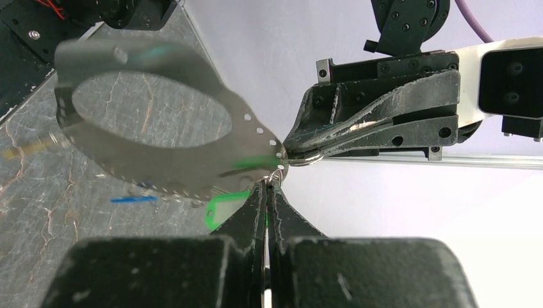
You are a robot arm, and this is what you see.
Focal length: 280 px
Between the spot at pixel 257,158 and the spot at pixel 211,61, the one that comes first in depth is the spot at pixel 257,158.
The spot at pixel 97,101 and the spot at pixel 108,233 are 218 mm apart.
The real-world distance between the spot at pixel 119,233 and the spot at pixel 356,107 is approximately 465 mm.
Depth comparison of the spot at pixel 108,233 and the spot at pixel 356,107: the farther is the spot at pixel 108,233.
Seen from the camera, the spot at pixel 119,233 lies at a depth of 483 mm.
